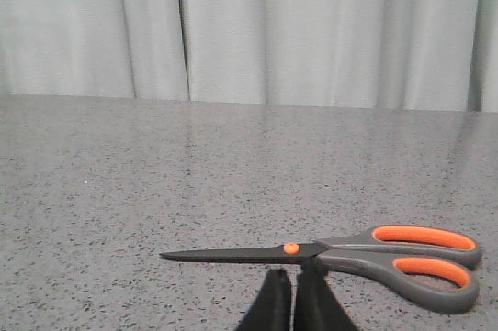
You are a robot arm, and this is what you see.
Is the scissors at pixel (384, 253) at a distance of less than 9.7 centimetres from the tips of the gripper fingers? no
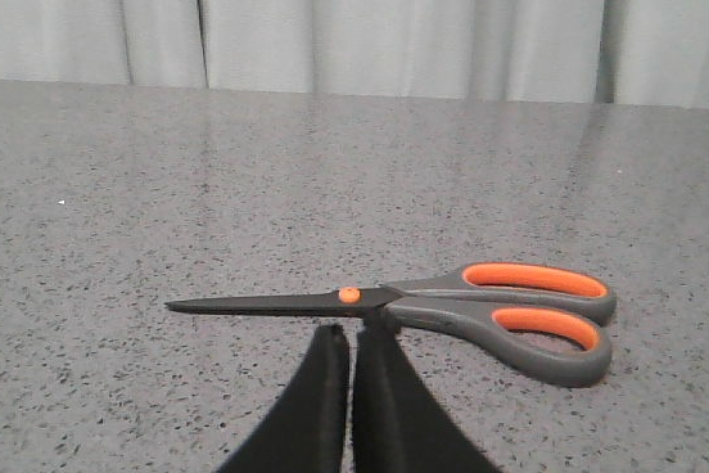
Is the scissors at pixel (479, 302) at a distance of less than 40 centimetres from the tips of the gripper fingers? yes
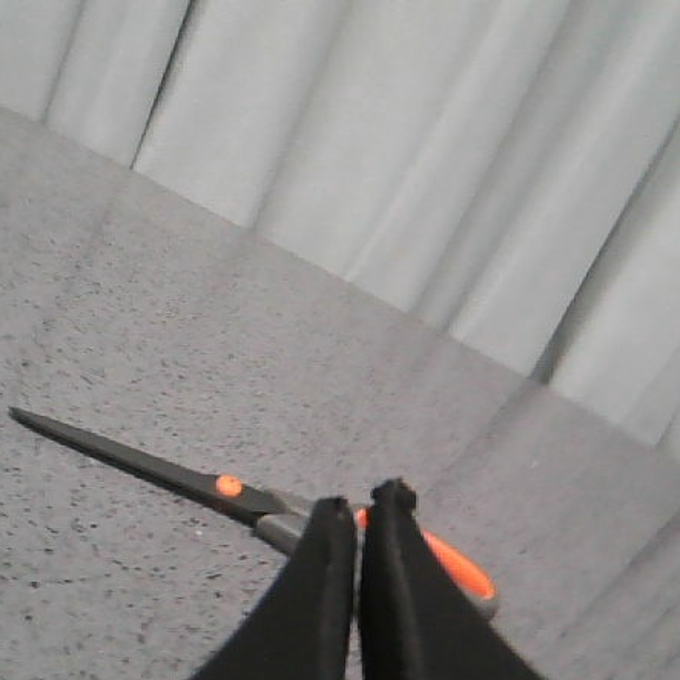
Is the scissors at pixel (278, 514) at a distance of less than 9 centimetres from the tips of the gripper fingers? no
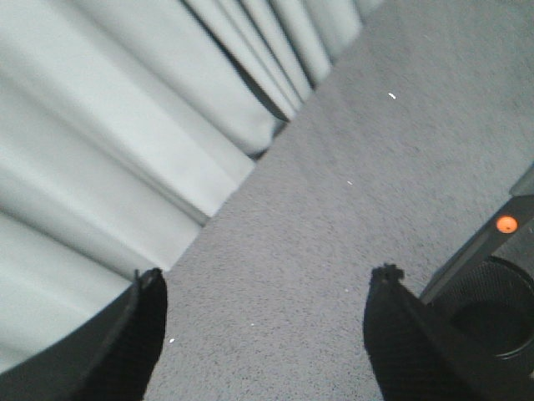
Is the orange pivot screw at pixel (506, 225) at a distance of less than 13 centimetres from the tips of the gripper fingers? no
